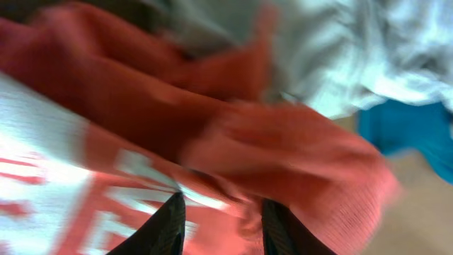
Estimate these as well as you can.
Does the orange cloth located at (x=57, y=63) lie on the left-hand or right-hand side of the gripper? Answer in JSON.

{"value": "left"}

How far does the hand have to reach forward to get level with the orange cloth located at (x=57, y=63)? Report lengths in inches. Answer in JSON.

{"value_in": 1.8}

